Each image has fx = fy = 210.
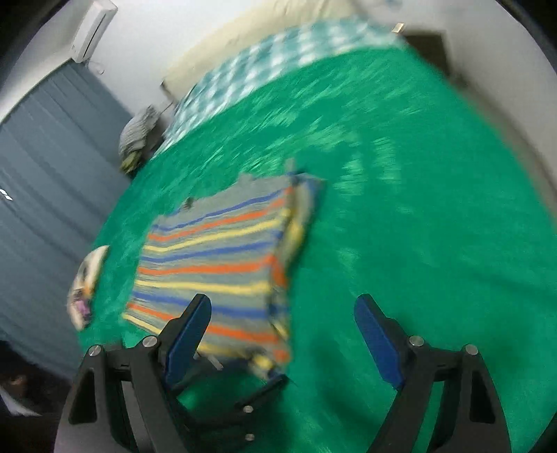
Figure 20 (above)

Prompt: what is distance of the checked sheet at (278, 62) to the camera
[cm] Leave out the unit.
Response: 82.1

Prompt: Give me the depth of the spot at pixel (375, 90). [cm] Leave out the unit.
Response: 30.9

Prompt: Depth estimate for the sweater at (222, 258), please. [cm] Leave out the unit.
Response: 26.6

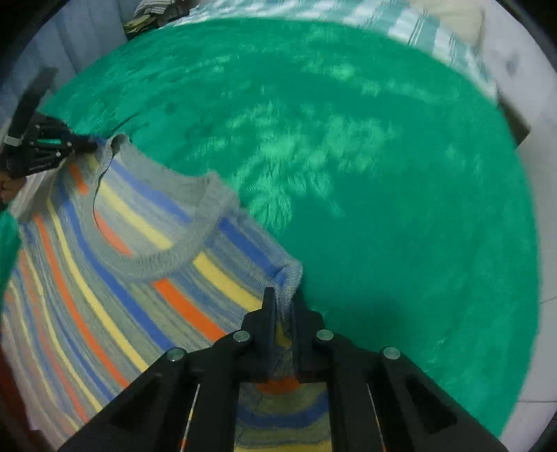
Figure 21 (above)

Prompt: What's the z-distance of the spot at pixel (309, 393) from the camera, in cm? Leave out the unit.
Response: 9.0

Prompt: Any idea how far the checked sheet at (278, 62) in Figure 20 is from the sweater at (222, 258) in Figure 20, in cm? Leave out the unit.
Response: 106.3

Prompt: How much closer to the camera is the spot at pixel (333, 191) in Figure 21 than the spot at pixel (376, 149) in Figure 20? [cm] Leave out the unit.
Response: 10.0

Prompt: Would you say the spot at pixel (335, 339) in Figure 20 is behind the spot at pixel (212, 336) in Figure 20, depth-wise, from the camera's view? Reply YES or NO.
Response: NO.

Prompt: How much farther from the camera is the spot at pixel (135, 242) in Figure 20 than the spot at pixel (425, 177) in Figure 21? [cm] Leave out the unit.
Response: 37.3

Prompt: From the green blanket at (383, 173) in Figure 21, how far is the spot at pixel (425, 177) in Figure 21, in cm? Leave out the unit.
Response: 4.1

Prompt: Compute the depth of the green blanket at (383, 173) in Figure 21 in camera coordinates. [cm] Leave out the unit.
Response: 13.9

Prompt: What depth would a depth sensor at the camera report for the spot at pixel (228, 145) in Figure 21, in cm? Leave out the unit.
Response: 14.8

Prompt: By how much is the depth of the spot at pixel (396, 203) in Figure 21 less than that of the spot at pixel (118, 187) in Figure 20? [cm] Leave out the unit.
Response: 151.7

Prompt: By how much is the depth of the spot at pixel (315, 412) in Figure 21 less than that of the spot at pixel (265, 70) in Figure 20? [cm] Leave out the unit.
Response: 78.0

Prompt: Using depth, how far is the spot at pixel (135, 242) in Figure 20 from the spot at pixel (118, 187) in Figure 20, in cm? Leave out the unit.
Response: 173.8

